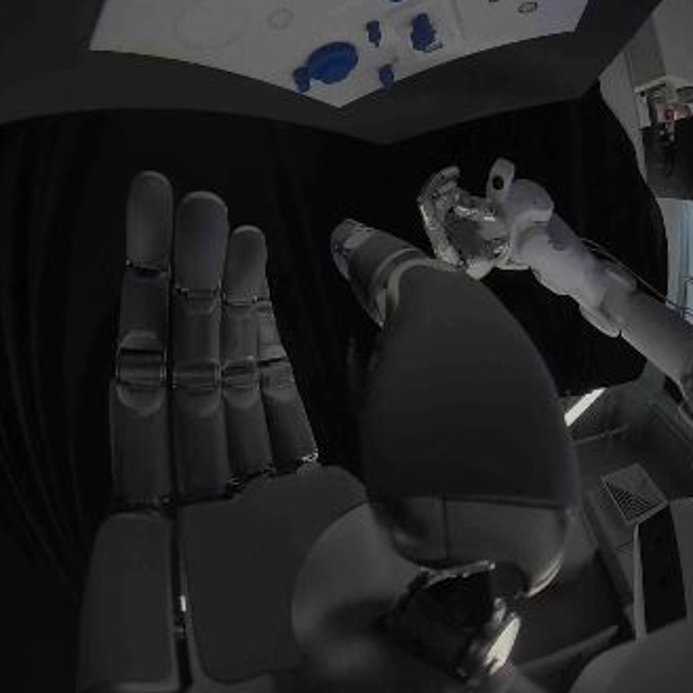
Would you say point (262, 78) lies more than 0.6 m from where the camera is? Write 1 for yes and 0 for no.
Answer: 0
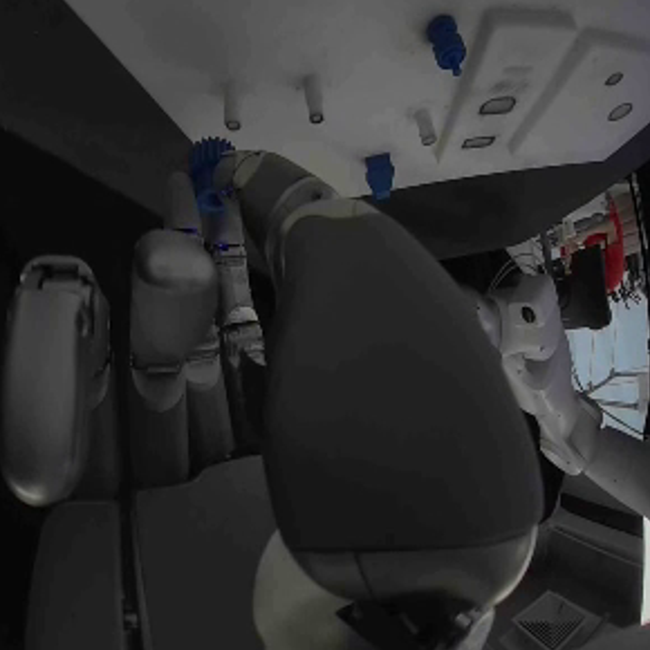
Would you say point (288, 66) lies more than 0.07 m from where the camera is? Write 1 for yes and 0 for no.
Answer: 1
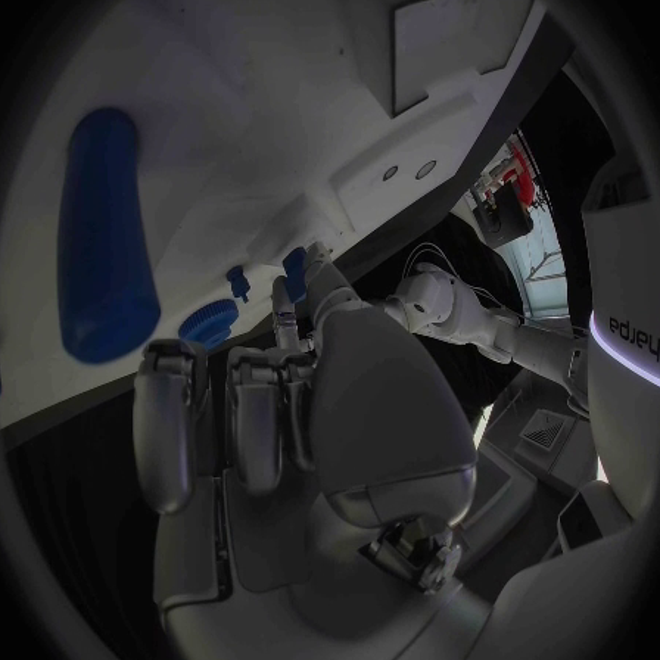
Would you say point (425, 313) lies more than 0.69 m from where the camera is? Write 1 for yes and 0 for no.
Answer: 0
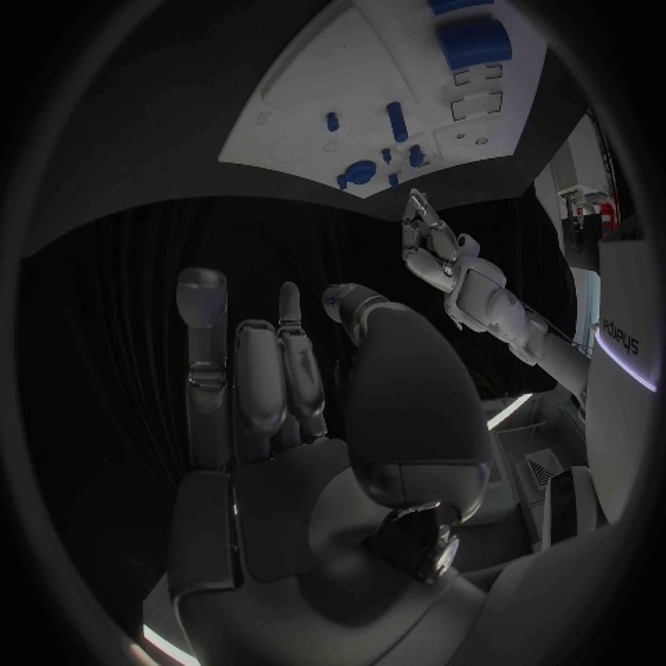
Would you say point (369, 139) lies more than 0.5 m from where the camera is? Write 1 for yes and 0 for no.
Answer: 0
